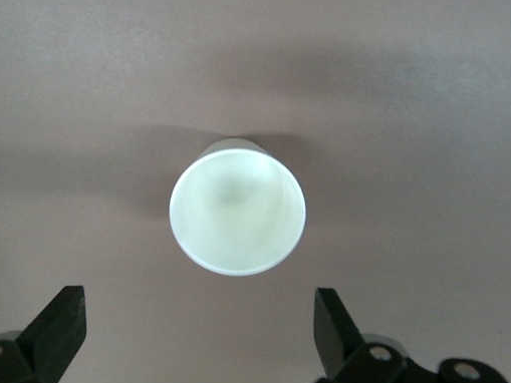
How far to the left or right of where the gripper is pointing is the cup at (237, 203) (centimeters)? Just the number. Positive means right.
+2.0
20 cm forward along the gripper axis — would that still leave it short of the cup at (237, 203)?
Nope
